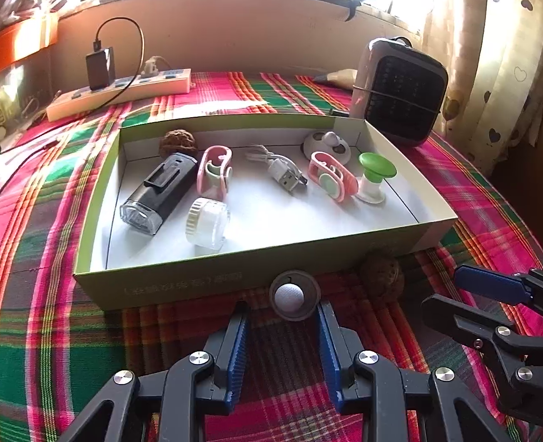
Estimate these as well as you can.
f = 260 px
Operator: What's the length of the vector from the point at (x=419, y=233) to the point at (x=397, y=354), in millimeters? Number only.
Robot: 80
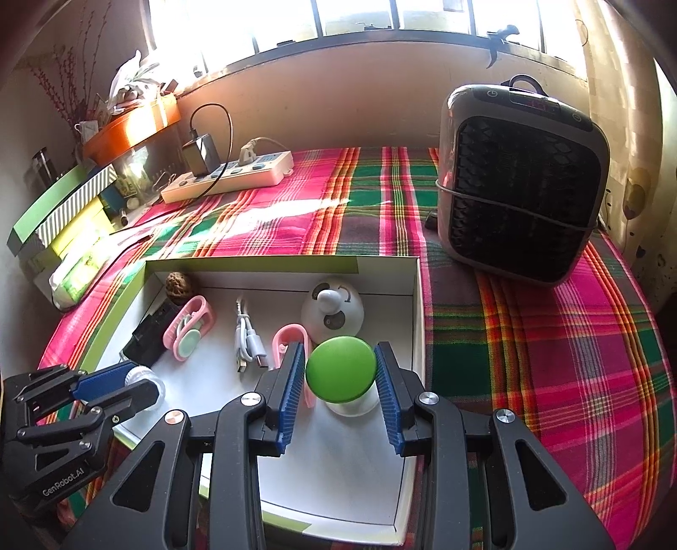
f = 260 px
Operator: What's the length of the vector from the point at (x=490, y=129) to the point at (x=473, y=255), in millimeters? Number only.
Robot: 88
